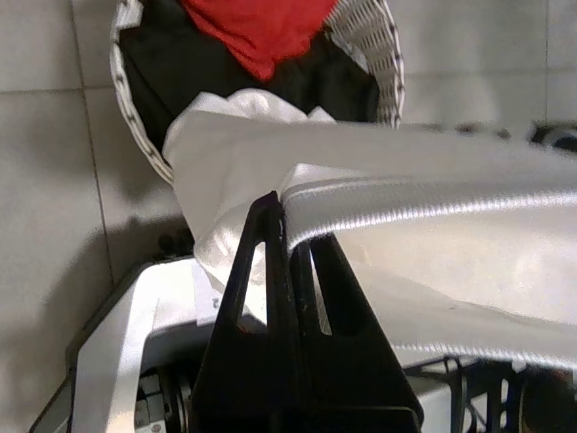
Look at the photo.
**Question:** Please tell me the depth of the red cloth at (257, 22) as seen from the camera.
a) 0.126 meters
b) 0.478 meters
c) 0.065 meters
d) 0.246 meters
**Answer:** b

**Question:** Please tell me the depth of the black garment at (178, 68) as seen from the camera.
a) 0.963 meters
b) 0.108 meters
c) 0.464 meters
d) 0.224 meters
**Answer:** c

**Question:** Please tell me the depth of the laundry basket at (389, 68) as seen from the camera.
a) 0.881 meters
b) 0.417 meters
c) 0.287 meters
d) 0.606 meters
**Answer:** d

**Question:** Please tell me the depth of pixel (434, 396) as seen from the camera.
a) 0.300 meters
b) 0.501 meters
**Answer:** b

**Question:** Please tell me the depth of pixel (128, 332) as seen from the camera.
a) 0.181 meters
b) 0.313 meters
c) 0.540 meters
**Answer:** c

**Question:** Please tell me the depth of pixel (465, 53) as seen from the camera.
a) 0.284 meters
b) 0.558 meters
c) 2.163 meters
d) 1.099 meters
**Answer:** d

